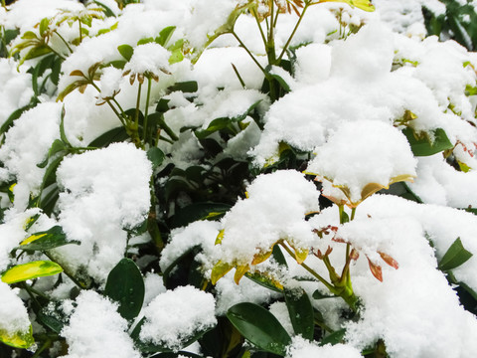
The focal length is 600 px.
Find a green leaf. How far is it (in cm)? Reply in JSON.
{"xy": [126, 287], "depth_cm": 78.9}
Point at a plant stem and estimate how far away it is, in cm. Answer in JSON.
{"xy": [146, 108], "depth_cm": 93.8}
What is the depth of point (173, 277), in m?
0.927
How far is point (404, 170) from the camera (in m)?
0.705
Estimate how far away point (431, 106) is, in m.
0.864
